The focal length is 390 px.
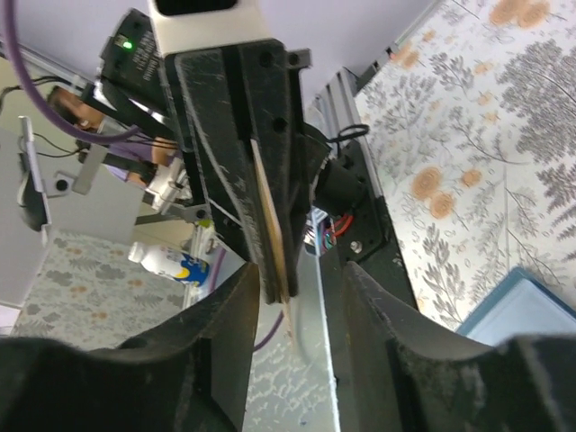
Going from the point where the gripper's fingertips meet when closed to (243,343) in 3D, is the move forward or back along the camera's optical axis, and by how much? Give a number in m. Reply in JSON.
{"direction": "back", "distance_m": 0.044}

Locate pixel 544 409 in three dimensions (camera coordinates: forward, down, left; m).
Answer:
(0.029, 0.015, -0.020)

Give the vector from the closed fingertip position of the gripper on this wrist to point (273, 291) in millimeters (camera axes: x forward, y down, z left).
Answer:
(16, 12, 11)

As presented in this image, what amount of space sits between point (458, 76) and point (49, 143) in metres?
0.772

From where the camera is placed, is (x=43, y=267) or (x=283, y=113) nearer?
(x=283, y=113)

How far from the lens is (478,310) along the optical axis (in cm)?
31.0

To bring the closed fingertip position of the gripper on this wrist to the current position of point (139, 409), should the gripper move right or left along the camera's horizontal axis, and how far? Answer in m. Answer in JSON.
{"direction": "left", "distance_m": 0.023}

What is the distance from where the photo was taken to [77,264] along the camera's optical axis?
84.42 inches

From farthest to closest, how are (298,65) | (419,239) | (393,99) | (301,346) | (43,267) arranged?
1. (43,267)
2. (393,99)
3. (301,346)
4. (419,239)
5. (298,65)

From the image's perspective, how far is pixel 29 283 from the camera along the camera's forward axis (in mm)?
1967

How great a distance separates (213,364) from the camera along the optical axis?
71mm

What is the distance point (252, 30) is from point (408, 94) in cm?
37.7

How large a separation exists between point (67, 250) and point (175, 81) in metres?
2.287

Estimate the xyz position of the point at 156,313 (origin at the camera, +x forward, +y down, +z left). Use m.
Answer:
(2.215, 0.552, 0.743)

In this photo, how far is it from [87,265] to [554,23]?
2.307 metres

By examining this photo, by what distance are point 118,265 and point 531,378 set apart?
2.462 m

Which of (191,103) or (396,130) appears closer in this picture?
(191,103)

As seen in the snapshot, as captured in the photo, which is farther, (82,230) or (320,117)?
(82,230)

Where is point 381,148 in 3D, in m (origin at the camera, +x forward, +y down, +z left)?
(0.518, -0.090, -0.125)

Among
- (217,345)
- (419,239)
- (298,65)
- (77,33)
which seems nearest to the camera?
(217,345)

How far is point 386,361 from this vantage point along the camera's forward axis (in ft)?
0.204

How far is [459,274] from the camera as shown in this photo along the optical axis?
34.6 centimetres

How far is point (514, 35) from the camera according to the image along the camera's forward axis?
40.4 centimetres

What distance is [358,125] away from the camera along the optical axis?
575 mm

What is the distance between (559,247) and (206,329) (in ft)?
0.984

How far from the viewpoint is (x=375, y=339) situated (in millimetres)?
74

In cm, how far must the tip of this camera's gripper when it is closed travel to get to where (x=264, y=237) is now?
2.9
